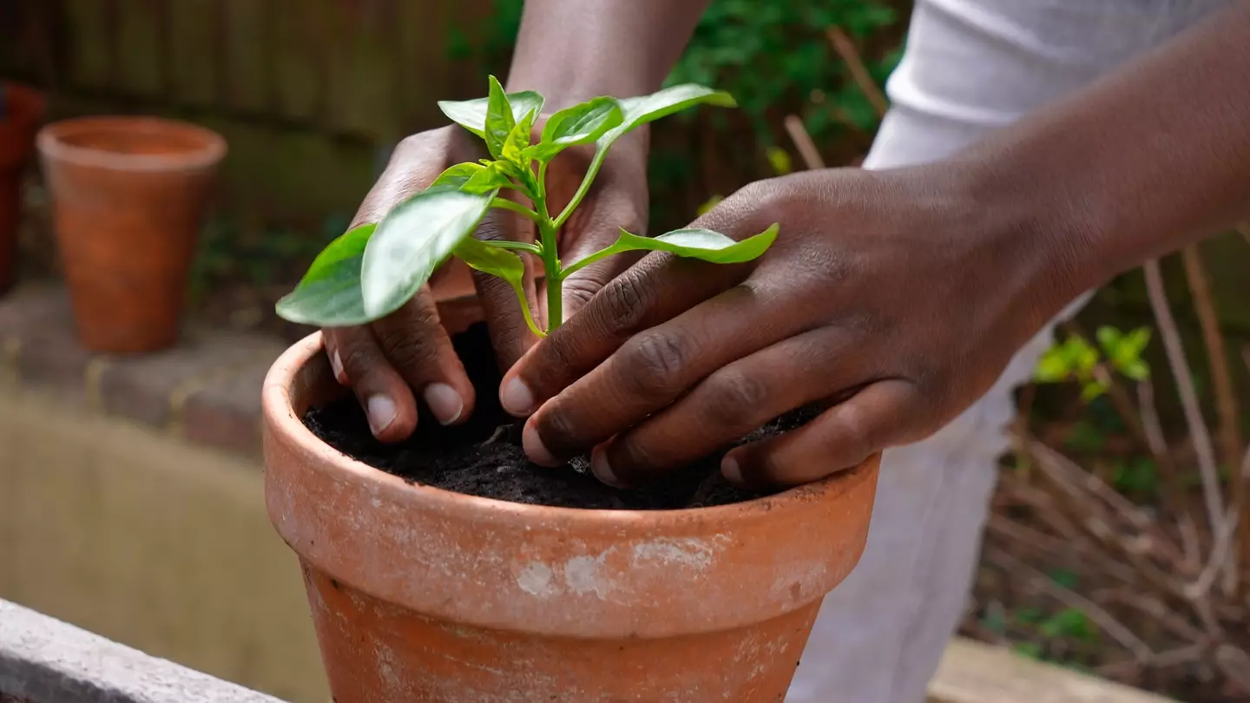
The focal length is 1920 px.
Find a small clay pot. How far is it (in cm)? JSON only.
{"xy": [548, 580], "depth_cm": 55.9}
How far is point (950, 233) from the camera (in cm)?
61.6
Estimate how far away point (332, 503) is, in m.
0.579
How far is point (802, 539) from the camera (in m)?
0.590
